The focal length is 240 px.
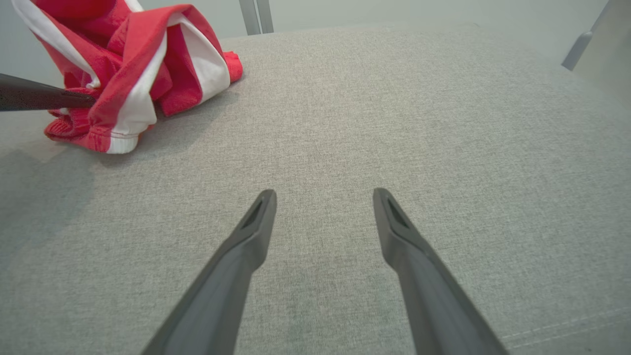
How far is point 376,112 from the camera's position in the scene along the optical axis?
233mm

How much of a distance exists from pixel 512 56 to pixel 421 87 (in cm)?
16.5

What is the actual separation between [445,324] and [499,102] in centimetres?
26.3

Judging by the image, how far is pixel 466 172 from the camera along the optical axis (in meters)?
0.190

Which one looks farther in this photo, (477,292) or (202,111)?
(202,111)

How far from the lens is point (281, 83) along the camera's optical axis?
272mm

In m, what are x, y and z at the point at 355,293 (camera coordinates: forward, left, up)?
(0.147, -0.024, -0.071)

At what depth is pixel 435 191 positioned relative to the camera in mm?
181

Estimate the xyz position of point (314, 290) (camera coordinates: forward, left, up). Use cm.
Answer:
(14.9, 0.1, -7.0)

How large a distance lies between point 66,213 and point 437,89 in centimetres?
35.3

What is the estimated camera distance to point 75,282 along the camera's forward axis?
0.507 ft

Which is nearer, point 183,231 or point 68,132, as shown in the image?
point 183,231

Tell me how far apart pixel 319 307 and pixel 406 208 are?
0.089 meters

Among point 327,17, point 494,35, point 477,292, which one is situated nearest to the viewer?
point 477,292

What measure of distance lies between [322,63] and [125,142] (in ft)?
0.739

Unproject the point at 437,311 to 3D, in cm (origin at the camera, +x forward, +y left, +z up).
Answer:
(6.0, -3.1, -3.4)

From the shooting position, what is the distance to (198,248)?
0.535 feet

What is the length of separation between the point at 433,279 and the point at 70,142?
1.052 feet

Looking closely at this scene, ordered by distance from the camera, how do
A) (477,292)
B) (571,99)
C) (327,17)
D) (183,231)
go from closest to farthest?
(477,292) → (183,231) → (571,99) → (327,17)

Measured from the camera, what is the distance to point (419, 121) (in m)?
0.224

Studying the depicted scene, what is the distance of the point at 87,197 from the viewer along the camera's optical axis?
18.8 cm

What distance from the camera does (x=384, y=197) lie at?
9.8cm
